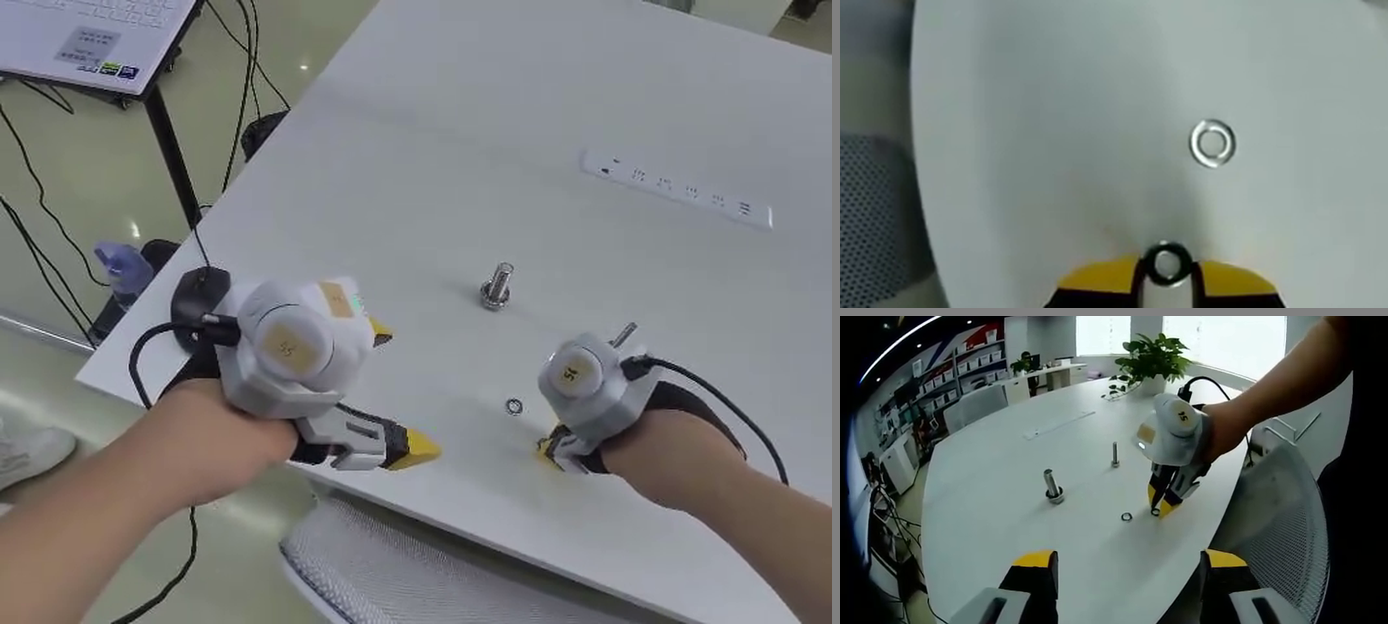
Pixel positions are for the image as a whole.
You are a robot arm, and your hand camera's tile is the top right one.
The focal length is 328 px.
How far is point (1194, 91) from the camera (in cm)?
13.6
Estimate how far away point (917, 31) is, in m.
0.15
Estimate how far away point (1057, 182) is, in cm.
12.8
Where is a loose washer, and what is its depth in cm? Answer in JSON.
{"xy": [1214, 143], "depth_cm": 13.1}
